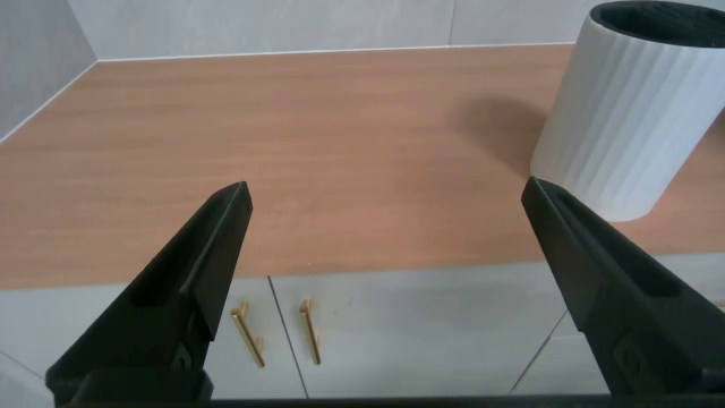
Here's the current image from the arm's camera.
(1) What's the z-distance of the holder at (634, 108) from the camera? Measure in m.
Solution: 0.349 m.
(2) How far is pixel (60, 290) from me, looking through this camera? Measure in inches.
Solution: 15.9 in.
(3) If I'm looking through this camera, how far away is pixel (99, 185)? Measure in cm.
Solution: 48.8 cm.
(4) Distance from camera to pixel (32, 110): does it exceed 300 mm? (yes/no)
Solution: Yes.
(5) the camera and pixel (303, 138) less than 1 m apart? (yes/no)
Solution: Yes.
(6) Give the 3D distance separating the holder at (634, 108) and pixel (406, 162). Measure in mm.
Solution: 269 mm.
